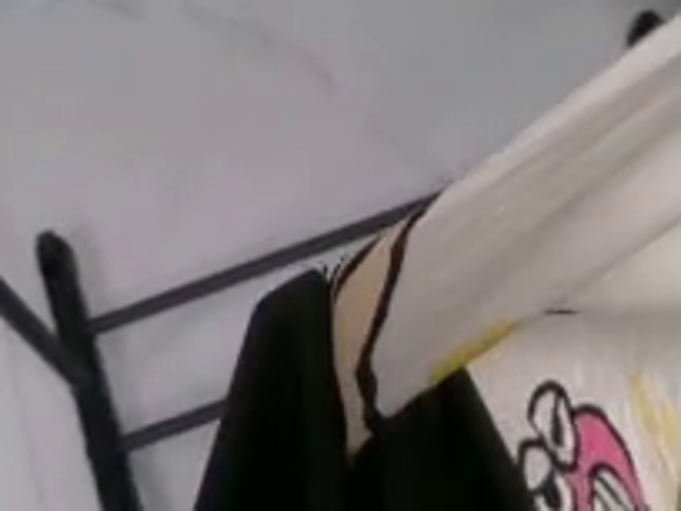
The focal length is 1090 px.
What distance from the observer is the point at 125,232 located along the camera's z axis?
48.17 inches

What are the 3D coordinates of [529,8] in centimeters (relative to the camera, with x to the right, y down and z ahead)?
(21.3, -28.4, 131.7)

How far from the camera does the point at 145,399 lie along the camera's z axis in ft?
3.699

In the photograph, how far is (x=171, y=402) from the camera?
112.3 cm

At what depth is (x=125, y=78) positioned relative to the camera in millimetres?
1325

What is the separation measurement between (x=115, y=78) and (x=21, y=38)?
0.487 feet

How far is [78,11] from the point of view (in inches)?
54.36

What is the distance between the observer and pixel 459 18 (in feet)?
4.324

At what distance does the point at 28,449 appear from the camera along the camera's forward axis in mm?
1110

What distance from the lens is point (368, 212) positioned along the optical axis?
120.4cm

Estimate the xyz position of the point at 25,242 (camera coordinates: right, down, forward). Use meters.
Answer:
(-0.369, -0.014, 1.234)

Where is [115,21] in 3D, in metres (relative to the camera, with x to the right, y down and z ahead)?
(-0.288, -0.291, 1.368)

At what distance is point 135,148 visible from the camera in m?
1.277
